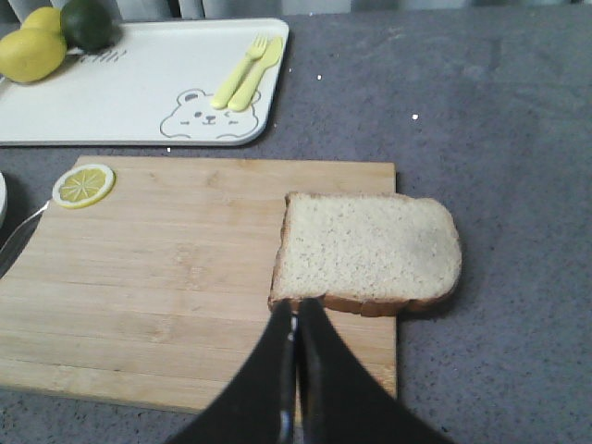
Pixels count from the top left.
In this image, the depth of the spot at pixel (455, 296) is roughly 35 cm.
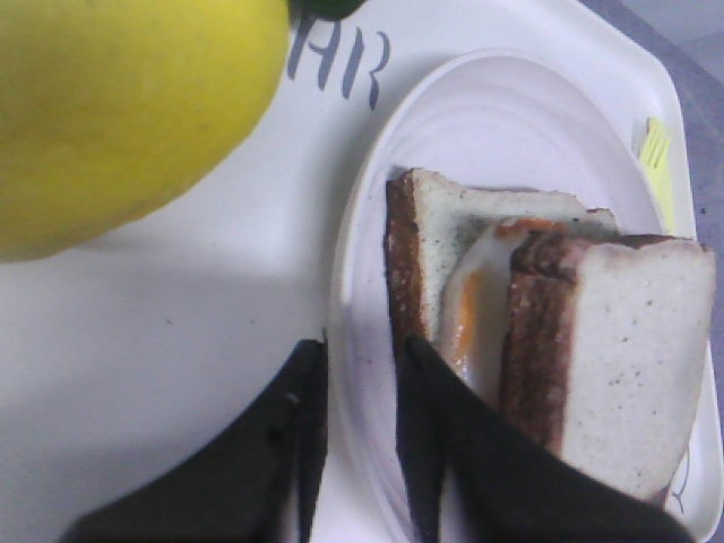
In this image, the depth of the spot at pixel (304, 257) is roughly 17 cm.
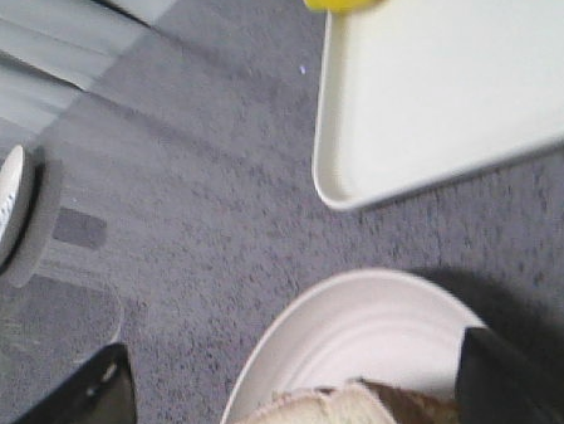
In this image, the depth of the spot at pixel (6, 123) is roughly 104 cm.
